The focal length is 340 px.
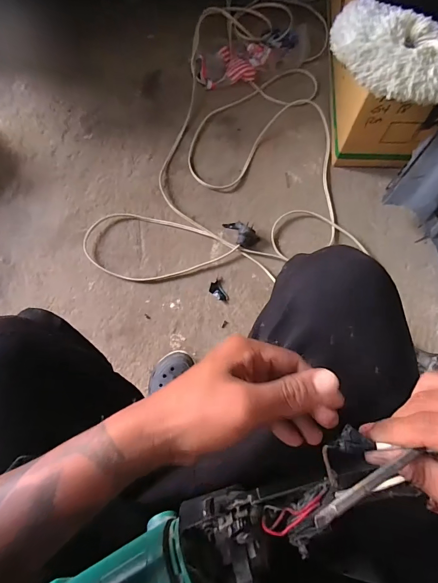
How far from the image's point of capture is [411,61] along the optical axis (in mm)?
511

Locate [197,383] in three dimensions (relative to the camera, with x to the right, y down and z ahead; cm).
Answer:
(-1.4, 5.9, 21.9)

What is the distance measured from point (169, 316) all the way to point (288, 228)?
32.3 cm

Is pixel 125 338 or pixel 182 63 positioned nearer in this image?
pixel 125 338

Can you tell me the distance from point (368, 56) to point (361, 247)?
35.0cm

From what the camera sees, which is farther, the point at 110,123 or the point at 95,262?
the point at 110,123

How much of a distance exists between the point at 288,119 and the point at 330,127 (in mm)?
101

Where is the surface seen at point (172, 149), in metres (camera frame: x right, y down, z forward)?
(-0.108, -0.336, 0.802)

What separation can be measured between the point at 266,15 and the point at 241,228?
1.901 feet

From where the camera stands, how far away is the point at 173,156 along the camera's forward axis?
794 millimetres

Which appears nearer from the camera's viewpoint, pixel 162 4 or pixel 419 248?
pixel 419 248

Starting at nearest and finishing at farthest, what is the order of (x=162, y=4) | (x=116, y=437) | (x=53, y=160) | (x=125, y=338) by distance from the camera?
(x=116, y=437) < (x=125, y=338) < (x=53, y=160) < (x=162, y=4)

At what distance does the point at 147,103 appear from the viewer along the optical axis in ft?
2.765

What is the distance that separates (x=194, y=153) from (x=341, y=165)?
339mm

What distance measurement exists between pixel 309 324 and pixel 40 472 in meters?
0.222

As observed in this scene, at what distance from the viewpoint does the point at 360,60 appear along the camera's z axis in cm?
51.6

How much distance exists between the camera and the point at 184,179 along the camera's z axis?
0.781m

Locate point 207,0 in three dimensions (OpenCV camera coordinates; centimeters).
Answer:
(-2.8, -75.0, 87.5)

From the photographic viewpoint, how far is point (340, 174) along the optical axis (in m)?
0.773

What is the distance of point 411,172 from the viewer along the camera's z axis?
2.088 feet

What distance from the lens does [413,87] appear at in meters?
0.507

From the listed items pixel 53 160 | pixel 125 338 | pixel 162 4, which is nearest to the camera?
pixel 125 338

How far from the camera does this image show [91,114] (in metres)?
0.815
